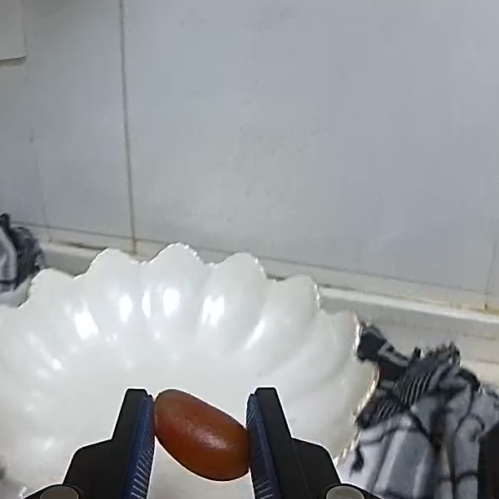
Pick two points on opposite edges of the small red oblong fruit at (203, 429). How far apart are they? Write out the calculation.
Real size ≈ 1.7 cm
Opposite edges: (182, 467), (216, 407)
Size in pixels = sqrt((216 - 182)^2 + (467 - 407)^2) = 69 px
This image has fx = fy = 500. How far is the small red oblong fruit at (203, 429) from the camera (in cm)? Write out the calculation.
Depth = focal length * real size / size in pixels = 500 * 1.7 / 69 = 12.3 cm
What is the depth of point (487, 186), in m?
0.36
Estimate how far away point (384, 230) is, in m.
0.41
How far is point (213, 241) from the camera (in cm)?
47.0
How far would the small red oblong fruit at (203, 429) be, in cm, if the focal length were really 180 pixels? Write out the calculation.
Depth = focal length * real size / size in pixels = 180 * 1.7 / 69 = 4.4 cm
